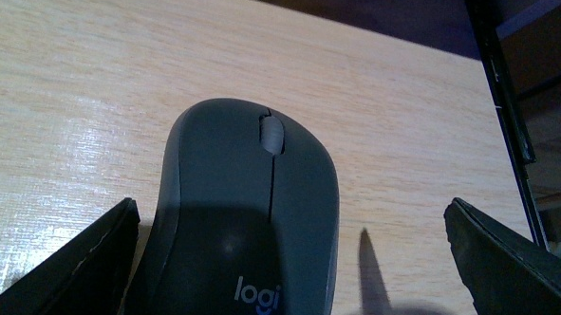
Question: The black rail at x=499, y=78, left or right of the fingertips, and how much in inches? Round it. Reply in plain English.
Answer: My estimate is 5 in right.

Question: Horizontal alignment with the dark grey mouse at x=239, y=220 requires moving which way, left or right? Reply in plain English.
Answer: For the dark grey mouse at x=239, y=220, it's left.

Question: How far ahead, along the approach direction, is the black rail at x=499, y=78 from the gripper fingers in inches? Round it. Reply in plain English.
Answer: 5 in from the fingertips.

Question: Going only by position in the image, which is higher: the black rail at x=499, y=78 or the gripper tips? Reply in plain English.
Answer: In the image, the black rail at x=499, y=78 appears higher than the gripper tips.

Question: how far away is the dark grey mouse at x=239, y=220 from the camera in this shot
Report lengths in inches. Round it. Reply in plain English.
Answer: The dark grey mouse at x=239, y=220 sits about 4 in away.

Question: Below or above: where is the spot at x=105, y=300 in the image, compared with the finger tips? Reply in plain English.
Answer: In the image, the spot at x=105, y=300 is below the finger tips.

